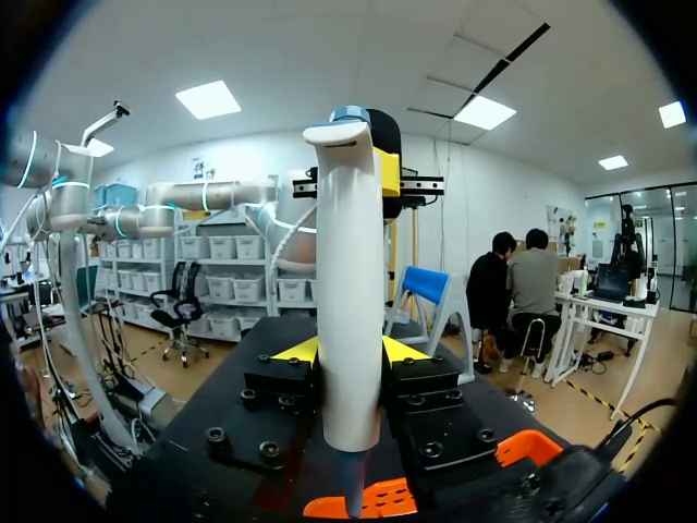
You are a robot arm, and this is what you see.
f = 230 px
Please report the distance between the lens and the spot at pixel (173, 148).
1: 7.9 ft
2: 4.9 ft
Answer:
1: 7.9 ft
What depth would a depth sensor at the camera report for the spot at pixel (256, 318)?
1: 4.4 ft
2: 11.5 ft
3: 7.1 ft
Answer:
3: 7.1 ft
i need the depth for the spot at pixel (407, 125)
1: 4.4 ft
2: 8.3 ft
Answer:
2: 8.3 ft
How much distance lies between the spot at pixel (173, 148) and the spot at pixel (256, 318), point to point?
1: 19.7 ft
2: 13.6 ft
3: 9.4 ft
Answer:
3: 9.4 ft
Who's farther from the camera here, the spot at pixel (543, 205) or the spot at pixel (202, 371)?
1: the spot at pixel (543, 205)
2: the spot at pixel (202, 371)
Answer:
1: the spot at pixel (543, 205)
Relative to the camera, is the spot at pixel (428, 259) nearer than the spot at pixel (408, 116)?
1: No
2: Yes
Answer:
1: No
Compute the norm of the vector from the spot at pixel (428, 259) to the spot at pixel (408, 116).
1: 13.0 ft
2: 5.9 ft
3: 28.6 ft
Answer:
2: 5.9 ft
